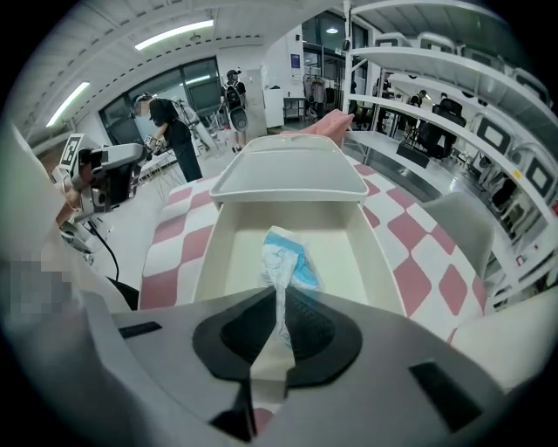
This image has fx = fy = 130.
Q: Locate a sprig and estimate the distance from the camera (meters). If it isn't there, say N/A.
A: N/A
